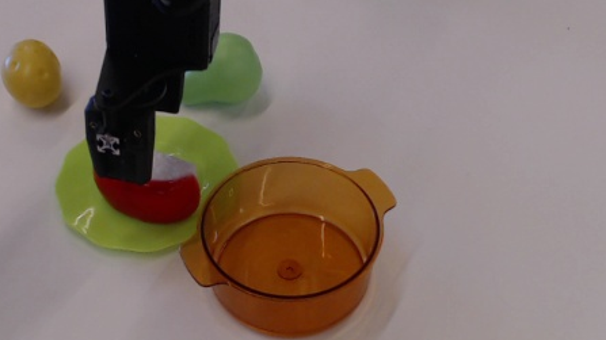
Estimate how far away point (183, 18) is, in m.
0.352
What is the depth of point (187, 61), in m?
0.367
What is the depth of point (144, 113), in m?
0.362
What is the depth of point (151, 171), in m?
0.391
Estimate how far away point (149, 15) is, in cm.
35.4
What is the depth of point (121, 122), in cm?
36.1
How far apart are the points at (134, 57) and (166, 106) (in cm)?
7.8
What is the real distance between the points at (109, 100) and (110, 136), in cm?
1.9
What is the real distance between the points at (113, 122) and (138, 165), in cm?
3.3
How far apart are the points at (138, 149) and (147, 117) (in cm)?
1.7
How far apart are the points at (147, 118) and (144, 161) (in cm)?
2.5
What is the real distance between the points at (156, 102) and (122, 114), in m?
0.085
